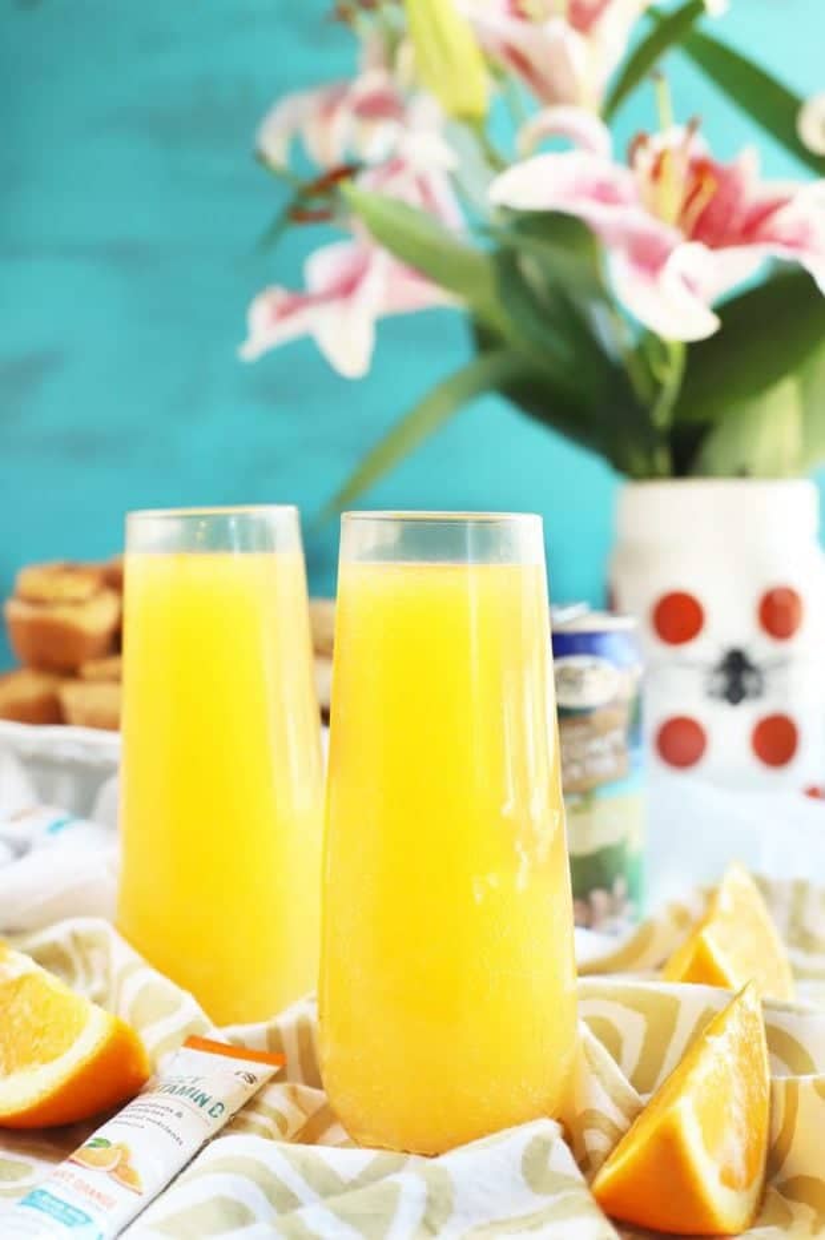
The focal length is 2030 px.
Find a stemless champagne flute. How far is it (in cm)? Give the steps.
Location: (442, 837)
Edges: (442, 518), (447, 1146)
Span in pixels = √((447 - 442)² + (1146 - 518)²) = 628 px
Real span ≈ 16.5 cm
Depth = focal length · real span / span in pixels = 2030 · 16.5 / 628 = 53.3 cm
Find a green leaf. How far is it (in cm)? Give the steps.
Location: (429, 419)
Edges: (322, 512), (511, 350)
Span in pixels = √((511 - 322)² + (512 - 350)²) = 249 px
Real span ≈ 11.0 cm
Depth = focal length · real span / span in pixels = 2030 · 11.0 / 249 = 89.7 cm
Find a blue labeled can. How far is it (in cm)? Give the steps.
Location: (600, 764)
Edges: (592, 612), (614, 931)
Span in pixels = √((614 - 592)² + (931 - 612)²) = 320 px
Real span ≈ 10.8 cm
Depth = focal length · real span / span in pixels = 2030 · 10.8 / 320 = 68.5 cm
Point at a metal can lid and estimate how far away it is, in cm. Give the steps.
Location: (588, 620)
Edges: (551, 618), (635, 624)
Span in pixels = √((635 - 551)² + (624 - 618)²) = 84 px
Real span ≈ 2.8 cm
Depth = focal length · real span / span in pixels = 2030 · 2.8 / 84 = 67.7 cm
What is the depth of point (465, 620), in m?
0.533
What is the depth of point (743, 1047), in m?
0.527
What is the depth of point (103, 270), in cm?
109.4
